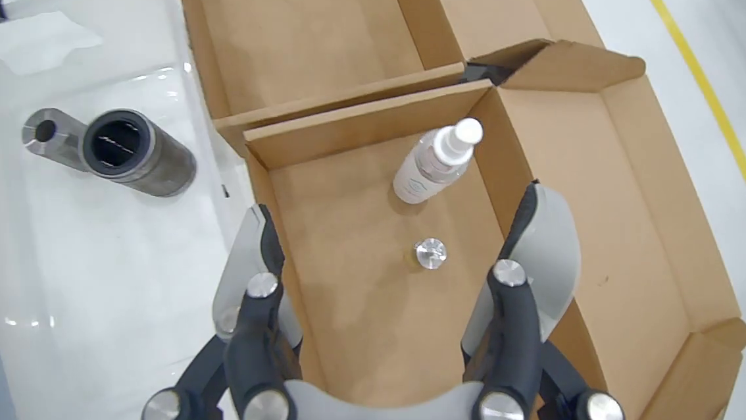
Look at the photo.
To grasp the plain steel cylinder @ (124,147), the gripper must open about 2.0 in.
